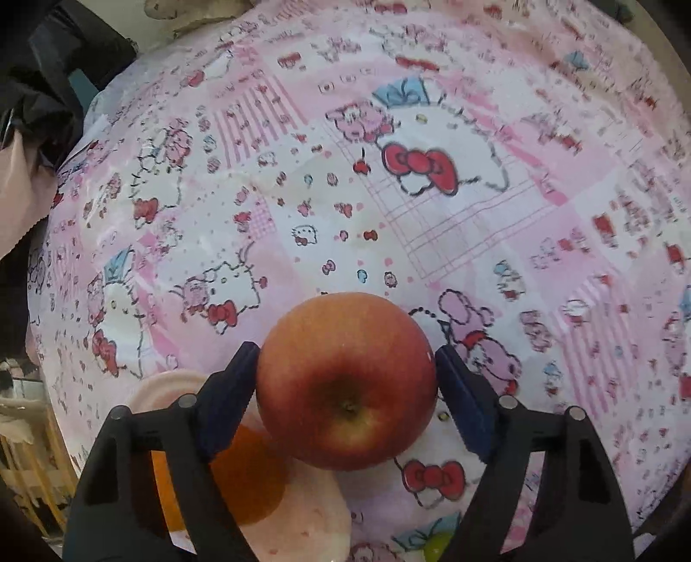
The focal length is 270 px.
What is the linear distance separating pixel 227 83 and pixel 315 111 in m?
0.157

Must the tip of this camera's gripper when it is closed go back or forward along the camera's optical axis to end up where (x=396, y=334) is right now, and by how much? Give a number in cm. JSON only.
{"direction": "back", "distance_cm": 4.3}

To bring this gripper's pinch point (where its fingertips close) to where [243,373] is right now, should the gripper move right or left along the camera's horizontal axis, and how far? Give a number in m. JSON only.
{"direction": "left", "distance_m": 0.038}

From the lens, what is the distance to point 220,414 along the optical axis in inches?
2.71

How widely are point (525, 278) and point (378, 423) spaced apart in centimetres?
12.8

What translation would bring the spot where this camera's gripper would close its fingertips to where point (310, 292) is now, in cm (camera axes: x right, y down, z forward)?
(-2.3, -2.5, 3.9)

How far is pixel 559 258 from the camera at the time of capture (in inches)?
5.46

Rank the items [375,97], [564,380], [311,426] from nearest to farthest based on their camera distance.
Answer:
[311,426] < [564,380] < [375,97]

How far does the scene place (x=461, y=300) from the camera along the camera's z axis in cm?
15.0

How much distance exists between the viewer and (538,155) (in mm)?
161

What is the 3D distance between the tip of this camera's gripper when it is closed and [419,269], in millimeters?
67

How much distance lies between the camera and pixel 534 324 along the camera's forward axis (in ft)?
0.435

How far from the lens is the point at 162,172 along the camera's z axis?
224 millimetres

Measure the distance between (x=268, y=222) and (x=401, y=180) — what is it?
0.326 ft

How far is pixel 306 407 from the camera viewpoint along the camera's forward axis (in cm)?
7.9

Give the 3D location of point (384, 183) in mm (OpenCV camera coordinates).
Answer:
(26, -64, 174)

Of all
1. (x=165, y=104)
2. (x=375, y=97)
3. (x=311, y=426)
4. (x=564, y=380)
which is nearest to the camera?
(x=311, y=426)

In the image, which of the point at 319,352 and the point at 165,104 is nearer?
the point at 319,352

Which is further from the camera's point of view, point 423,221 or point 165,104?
point 165,104

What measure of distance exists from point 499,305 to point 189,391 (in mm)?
208

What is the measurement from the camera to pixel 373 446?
0.259ft

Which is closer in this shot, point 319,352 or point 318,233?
point 319,352

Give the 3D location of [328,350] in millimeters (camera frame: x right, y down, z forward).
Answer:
(-6, 23, 81)

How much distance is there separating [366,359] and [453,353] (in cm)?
4.3

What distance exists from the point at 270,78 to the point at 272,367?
0.293 metres

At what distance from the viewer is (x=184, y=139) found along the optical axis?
0.230 m

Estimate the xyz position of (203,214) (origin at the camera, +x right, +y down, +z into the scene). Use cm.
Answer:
(-12.4, -5.4, 20.0)
